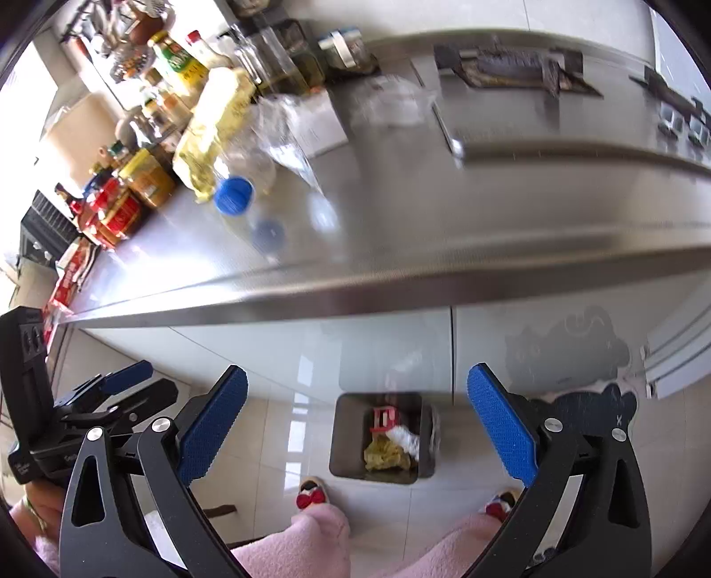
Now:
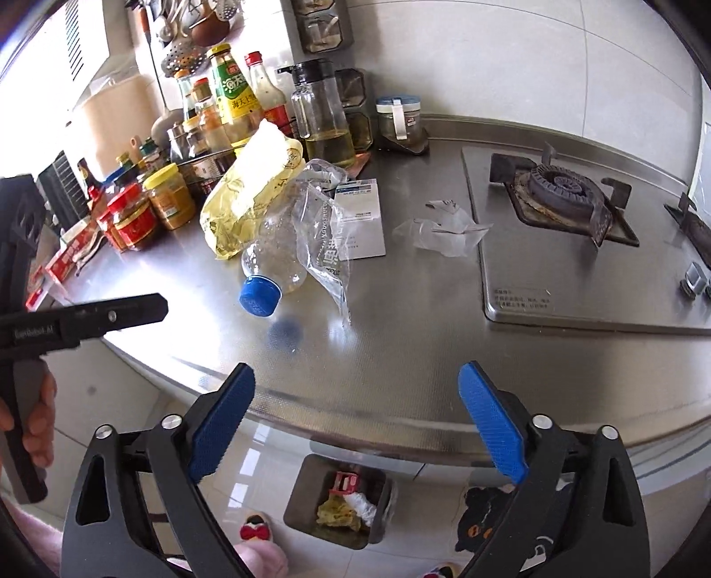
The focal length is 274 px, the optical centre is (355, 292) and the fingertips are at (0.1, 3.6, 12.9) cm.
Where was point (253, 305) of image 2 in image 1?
[228, 203]
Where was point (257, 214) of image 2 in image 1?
[222, 138]
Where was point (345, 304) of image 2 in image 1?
[317, 182]
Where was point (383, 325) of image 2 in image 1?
[358, 189]
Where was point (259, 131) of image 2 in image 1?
[209, 80]
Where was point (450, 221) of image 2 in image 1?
[395, 88]
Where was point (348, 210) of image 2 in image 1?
[302, 109]
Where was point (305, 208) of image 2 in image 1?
[262, 118]
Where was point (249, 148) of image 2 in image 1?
[203, 96]
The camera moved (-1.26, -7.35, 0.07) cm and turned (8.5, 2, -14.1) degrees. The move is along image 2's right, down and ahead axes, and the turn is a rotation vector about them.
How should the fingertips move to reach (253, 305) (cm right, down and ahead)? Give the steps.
Same point in image 1: (228, 203)
Lens distortion: too large to triangulate
Depth by eye: about 19.5 cm
Right of the camera: about -7.6 cm
Down from the camera: about 1.0 cm
From the fingertips = (right, down, depth) - fingertips = (-7.6, 1.0, 19.5) - (0.1, 3.6, 12.9) = (-7.7, -2.6, 6.6) cm
Would closing now pinch that exact spot? no
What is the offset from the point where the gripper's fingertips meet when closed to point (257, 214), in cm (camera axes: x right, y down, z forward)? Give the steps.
Same point in image 1: (222, 138)
Lens distortion: too large to triangulate
Depth by eye: about 22.3 cm
Right of the camera: about -8.6 cm
Down from the camera: about -6.8 cm
From the fingertips = (right, down, depth) - fingertips = (-8.6, -6.8, 22.3) - (0.1, 3.6, 12.9) = (-8.7, -10.4, 9.4) cm
Would closing now pinch that exact spot? no
